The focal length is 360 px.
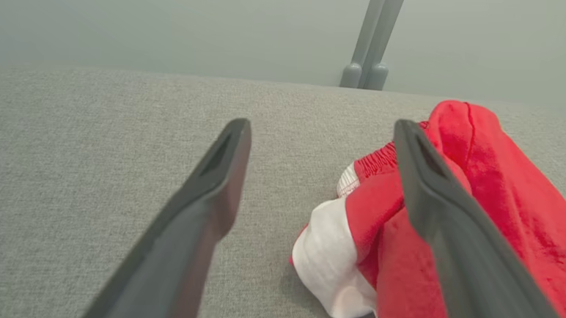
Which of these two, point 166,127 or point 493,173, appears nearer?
point 493,173

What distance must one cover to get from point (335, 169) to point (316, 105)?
0.327 feet

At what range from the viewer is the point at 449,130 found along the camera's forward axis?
0.22 metres

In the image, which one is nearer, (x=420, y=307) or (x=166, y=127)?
(x=420, y=307)

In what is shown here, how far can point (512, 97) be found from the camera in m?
0.84

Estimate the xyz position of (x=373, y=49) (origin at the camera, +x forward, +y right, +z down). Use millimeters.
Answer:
(706, 188, -226)

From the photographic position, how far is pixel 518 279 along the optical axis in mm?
61

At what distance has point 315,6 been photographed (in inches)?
24.61

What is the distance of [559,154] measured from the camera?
378 millimetres

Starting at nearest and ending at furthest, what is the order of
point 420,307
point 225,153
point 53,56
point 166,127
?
point 225,153
point 420,307
point 166,127
point 53,56

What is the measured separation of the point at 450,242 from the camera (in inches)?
2.76

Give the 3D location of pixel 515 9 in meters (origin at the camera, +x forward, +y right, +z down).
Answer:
(0.667, 0.484, -0.309)

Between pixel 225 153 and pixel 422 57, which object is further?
pixel 422 57

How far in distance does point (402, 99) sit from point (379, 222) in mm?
272

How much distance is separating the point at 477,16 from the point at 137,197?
72.4 cm

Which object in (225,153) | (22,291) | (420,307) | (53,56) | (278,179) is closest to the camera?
(225,153)

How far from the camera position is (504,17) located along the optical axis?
680mm

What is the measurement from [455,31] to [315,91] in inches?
18.55

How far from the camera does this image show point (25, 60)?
0.65 m

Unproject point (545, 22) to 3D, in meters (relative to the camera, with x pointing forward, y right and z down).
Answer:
(0.696, 0.572, -0.295)

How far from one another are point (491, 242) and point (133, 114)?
0.31 m

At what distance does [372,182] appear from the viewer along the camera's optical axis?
205 mm
